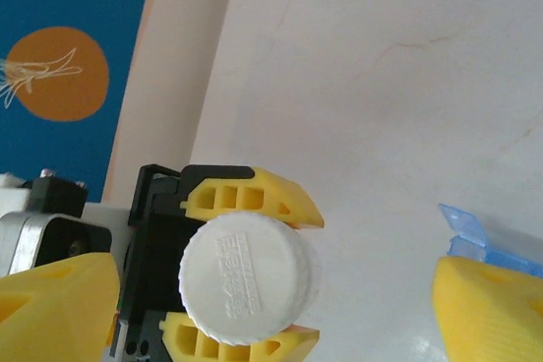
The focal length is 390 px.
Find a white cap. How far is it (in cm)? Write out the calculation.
Position in the image: (248, 268)
Edge pixels: (202, 330), (287, 225)
Span in the image = √((287 - 202)² + (330 - 225)²) = 135 px
Real span ≈ 4.2 cm
Distance from the camera = focal length · real span / span in the image = 390 · 4.2 / 135 = 12.1 cm
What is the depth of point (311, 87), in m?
0.488
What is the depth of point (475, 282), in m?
0.075
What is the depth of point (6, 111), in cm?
62.0
